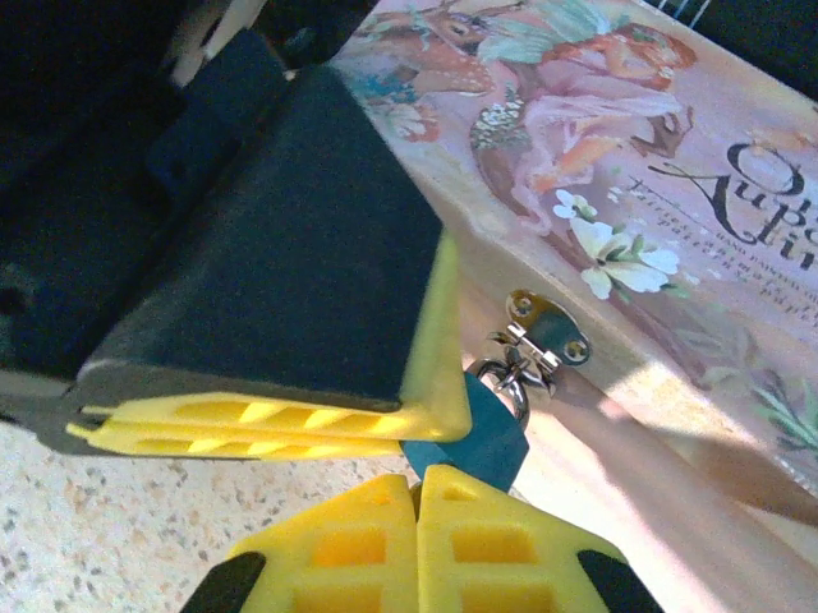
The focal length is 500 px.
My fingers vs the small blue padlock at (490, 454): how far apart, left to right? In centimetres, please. 1.5cm right
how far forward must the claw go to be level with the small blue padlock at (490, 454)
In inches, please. About 0.4in
